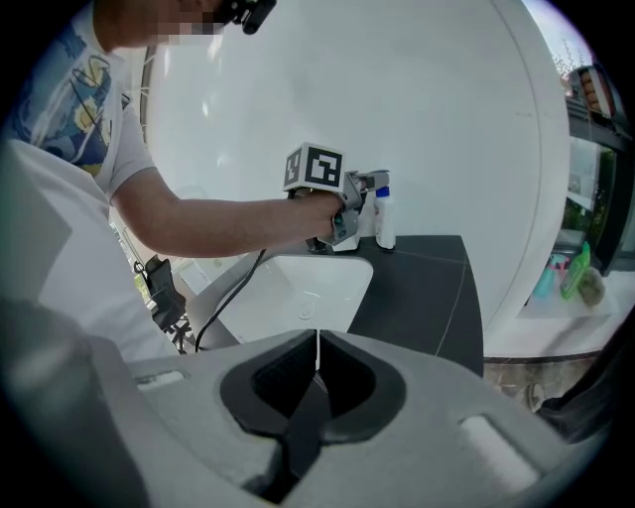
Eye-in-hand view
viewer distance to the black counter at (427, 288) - 22 cm
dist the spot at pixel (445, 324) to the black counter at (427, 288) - 7 cm
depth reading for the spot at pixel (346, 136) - 31 cm
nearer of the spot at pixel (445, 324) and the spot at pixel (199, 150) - the spot at pixel (445, 324)
